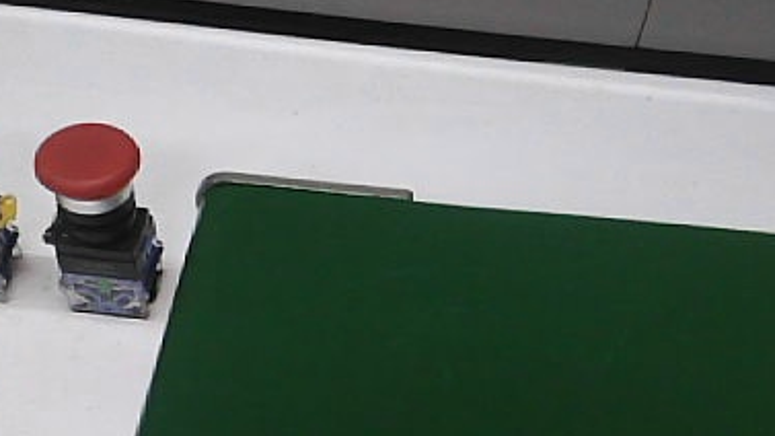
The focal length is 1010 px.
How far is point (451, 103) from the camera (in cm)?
51.7
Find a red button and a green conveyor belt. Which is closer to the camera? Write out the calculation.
Red button: at (87, 163), depth ≈ 37.0 cm
Green conveyor belt: at (730, 420), depth ≈ 31.9 cm
Comparison: 31.9 < 37.0
Answer: green conveyor belt
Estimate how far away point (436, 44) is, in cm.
54.5
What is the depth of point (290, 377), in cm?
32.4
